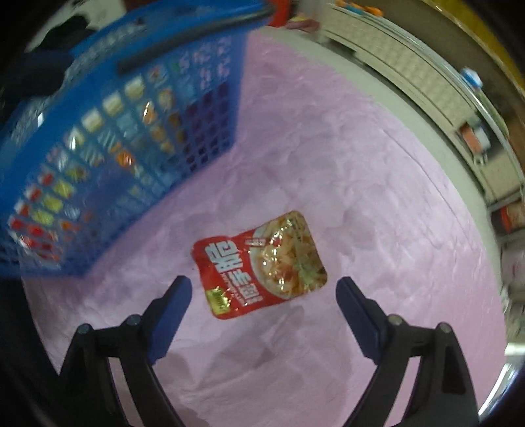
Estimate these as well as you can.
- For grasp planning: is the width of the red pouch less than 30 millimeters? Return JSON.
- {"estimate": false}
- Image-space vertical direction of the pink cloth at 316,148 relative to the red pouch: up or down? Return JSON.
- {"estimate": "up"}
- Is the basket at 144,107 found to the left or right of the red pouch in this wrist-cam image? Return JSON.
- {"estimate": "left"}
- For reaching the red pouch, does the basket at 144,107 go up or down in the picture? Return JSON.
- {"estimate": "down"}
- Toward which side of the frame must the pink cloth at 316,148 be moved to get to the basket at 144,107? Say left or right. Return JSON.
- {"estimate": "left"}
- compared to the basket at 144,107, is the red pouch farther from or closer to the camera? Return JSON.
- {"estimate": "farther"}
